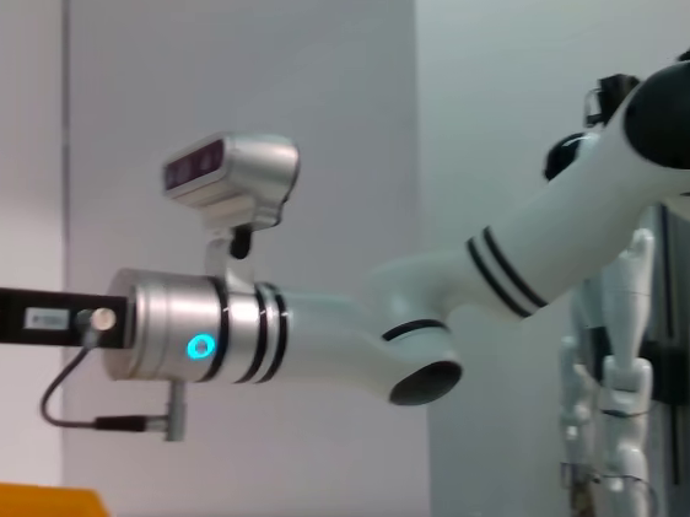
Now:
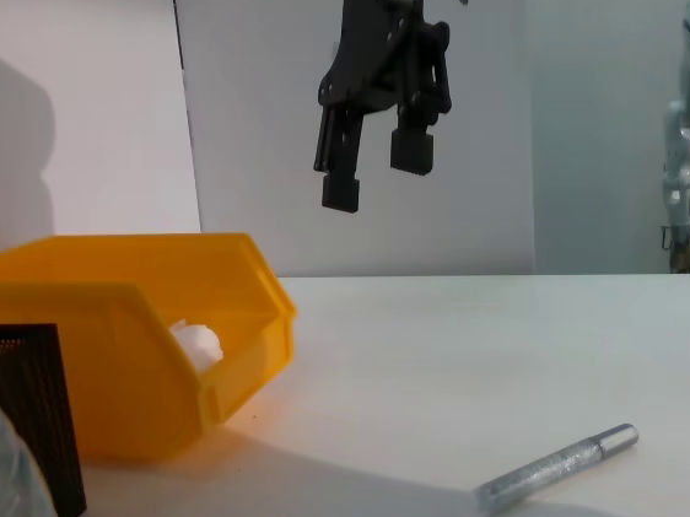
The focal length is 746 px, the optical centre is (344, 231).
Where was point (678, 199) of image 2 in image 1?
[575, 435]
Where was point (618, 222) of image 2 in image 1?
[518, 455]
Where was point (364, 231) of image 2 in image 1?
[244, 475]
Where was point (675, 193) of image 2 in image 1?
[572, 429]
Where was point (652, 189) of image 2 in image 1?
[550, 423]
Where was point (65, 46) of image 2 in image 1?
out of view
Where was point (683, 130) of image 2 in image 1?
[576, 366]
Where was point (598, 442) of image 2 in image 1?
out of view
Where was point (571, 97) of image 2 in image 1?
[471, 324]
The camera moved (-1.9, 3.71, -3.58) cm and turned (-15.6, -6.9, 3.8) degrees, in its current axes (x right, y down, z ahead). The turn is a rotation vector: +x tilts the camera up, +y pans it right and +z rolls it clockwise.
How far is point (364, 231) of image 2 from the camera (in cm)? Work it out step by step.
Same point in image 1: (244, 475)
Lens distortion: small
With the camera's turn undone = (244, 475) rotated by (15.6, 6.9, -3.8) degrees = (346, 265)
Disparity in y = 265 - 231 = 34 px
Pixels from centre = 265 - 231 = 34 px
Depth = (focal length × move down - pixels from centre × move ahead) / disparity = (746 × 3.71 - 34 × (-3.58)) / 34 = (2767.66 - (-121.72)) / 34 = 2889.38 / 34 = 85.0 cm
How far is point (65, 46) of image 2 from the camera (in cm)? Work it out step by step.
Same point in image 1: out of view, so can't triangulate
Depth ≈ 67.9 cm
